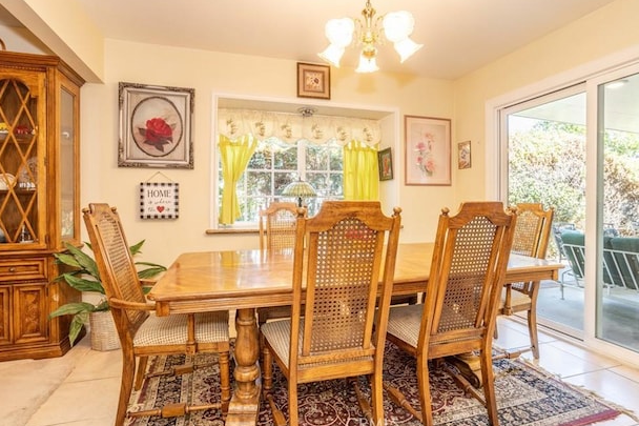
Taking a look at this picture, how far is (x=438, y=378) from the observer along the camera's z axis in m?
2.10

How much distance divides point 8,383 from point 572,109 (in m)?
4.48

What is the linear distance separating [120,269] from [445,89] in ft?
12.2

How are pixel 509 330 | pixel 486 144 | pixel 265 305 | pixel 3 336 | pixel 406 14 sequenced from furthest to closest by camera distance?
pixel 486 144, pixel 509 330, pixel 3 336, pixel 406 14, pixel 265 305

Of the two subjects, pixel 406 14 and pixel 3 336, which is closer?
pixel 406 14

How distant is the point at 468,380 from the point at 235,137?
2.83m

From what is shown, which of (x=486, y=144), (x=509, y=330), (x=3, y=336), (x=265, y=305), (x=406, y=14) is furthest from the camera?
(x=486, y=144)

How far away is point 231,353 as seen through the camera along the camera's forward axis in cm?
243

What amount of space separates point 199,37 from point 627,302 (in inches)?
155

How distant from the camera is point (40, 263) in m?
2.40

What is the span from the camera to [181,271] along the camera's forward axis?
5.74 feet

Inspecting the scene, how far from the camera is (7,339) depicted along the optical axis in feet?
7.75

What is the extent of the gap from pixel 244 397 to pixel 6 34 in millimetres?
3226

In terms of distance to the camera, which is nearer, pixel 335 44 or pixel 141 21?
pixel 335 44

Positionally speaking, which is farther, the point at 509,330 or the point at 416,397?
the point at 509,330

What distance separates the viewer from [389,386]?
190 centimetres

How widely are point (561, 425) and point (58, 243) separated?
3.28m

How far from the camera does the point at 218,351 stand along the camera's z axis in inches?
64.7

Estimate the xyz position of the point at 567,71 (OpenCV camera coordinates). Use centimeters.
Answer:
(199, -114, 271)

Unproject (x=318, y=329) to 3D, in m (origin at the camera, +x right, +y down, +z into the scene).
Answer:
(0.00, 0.47, 1.38)

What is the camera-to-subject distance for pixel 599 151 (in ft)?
8.30

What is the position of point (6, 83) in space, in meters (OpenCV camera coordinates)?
(-2.21, -0.92, 2.39)

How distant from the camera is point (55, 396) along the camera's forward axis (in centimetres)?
194
